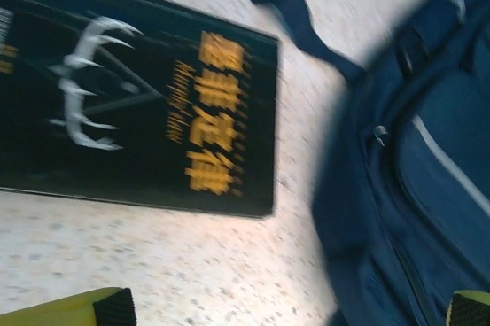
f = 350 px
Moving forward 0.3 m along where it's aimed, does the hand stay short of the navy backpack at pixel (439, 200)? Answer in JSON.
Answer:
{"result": false}
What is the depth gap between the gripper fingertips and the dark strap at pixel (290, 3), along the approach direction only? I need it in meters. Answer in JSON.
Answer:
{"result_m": 0.27}
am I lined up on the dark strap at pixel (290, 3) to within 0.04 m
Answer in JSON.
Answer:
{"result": false}
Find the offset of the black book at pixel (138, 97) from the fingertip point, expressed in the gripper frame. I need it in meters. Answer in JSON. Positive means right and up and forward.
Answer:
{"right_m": -0.10, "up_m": 0.02, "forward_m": 0.15}
